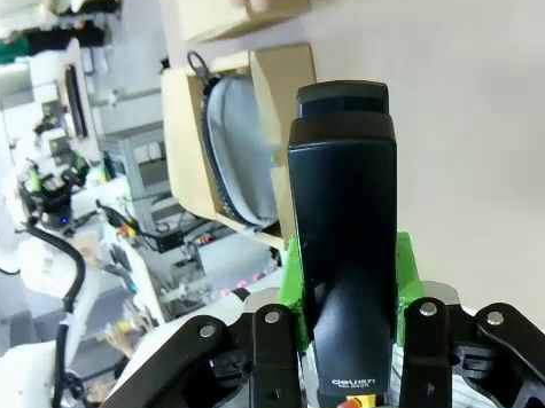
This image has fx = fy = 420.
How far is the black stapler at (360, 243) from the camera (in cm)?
11.4
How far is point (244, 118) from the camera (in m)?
0.54
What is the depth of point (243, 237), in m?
2.56
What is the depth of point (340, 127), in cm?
10.6
